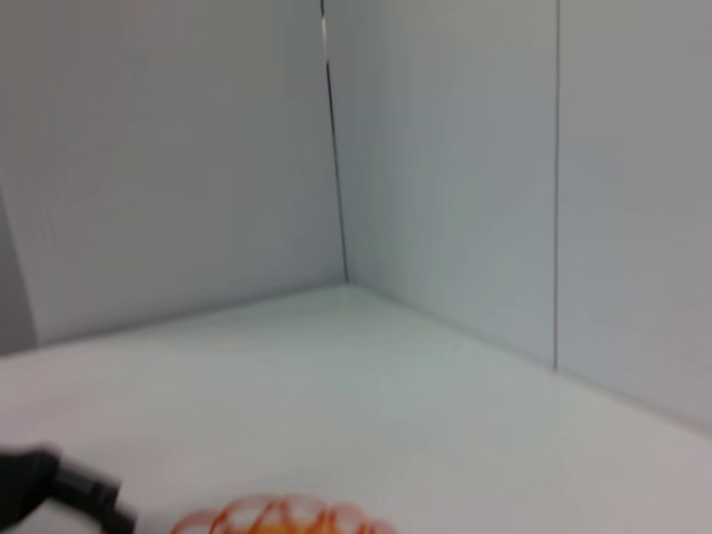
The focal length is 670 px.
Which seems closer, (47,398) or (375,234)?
(47,398)

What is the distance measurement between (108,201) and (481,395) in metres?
0.475

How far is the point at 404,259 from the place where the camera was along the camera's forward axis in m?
0.806

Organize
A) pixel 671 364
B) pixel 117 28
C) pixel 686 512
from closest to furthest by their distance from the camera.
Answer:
pixel 686 512 < pixel 671 364 < pixel 117 28

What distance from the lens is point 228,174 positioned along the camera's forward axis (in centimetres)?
83.3

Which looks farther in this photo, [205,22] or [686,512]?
[205,22]

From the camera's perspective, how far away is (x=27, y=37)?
70.3 centimetres

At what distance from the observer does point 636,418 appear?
51.5 centimetres

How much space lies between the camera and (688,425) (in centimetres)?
49.3

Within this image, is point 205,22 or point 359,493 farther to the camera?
point 205,22

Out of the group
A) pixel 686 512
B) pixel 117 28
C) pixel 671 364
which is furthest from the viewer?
pixel 117 28

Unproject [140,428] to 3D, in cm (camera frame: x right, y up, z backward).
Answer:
(-18.2, -13.1, -55.7)

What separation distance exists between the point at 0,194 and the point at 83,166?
8.8 cm

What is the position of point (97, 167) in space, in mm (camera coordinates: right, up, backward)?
(-297, 114, -759)

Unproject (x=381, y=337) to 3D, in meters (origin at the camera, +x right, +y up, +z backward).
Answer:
(0.019, -0.074, -0.721)

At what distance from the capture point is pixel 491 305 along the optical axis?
0.679 meters

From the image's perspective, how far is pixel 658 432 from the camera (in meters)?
0.493

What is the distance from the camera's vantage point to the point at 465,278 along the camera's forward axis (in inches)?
27.87

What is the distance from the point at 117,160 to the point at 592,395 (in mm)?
559

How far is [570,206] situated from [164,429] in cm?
37.9

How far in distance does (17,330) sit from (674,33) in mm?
742

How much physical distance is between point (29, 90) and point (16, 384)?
30.4 centimetres

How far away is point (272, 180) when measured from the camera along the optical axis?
86.2 centimetres
